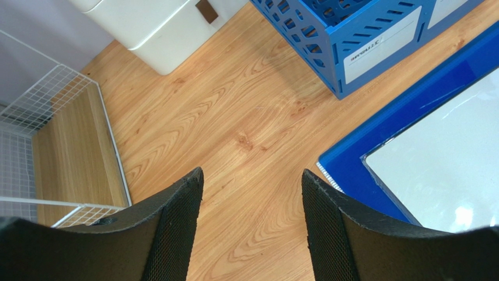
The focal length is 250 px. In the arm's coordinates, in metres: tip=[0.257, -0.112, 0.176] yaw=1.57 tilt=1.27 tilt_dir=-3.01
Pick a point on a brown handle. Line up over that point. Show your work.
Brown handle: at (210, 13)
Where the gripper would land: (307, 206)
Error right in the image: about -0.129 m
Error up in the image: about 0.310 m
Image right, in the arm's axes = (cos(yaw), sin(yaw)) = (cos(1.57), sin(1.57)) = (0.001, 1.000)
Image up, in the arm's axes = (-sin(yaw), cos(yaw)) = (-1.000, 0.001)
Move = error right * image right + error up * image up = -0.129 * (0.001, 1.000) + 0.310 * (-1.000, 0.001) = (-0.310, -0.129) m
New position = tip + move = (0.257, -0.112) + (-0.310, -0.129) = (-0.053, -0.241) m
Distance to move = sqrt((-0.310)^2 + (-0.129)^2) = 0.336 m
Already lined up (within 0.02 m)? 0.336 >= 0.02, so no
